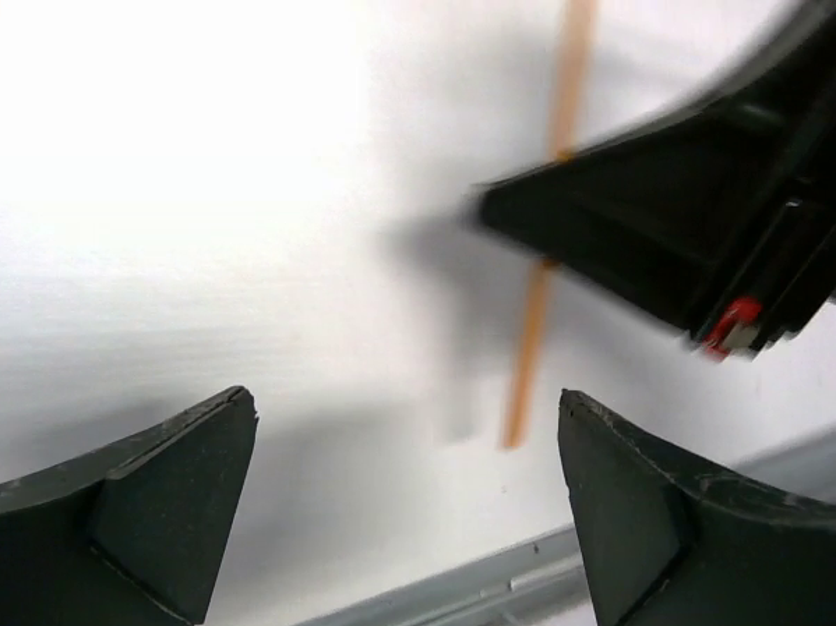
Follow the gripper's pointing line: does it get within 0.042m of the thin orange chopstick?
No.

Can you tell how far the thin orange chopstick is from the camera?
Somewhere near 0.255m.

